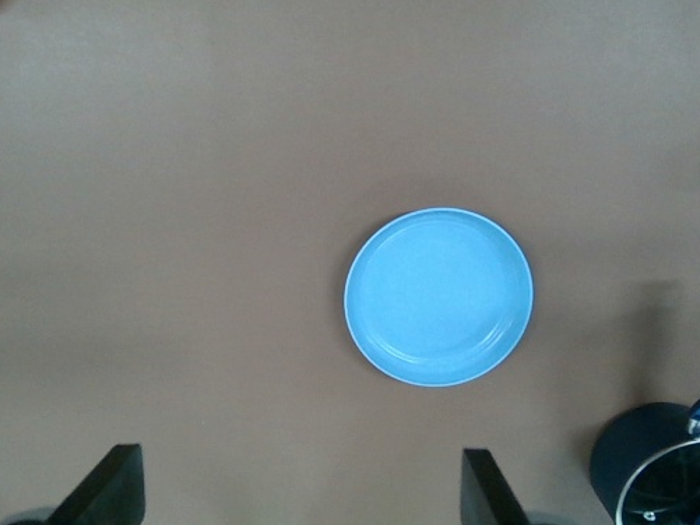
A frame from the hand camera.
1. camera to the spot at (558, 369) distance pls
I'd say 617 mm.
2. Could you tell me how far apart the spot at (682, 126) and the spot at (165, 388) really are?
It's about 625 mm.
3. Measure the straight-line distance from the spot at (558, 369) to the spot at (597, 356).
Best guess: 46 mm.
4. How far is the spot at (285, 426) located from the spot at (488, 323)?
Approximately 263 mm.
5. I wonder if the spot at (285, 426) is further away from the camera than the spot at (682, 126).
yes
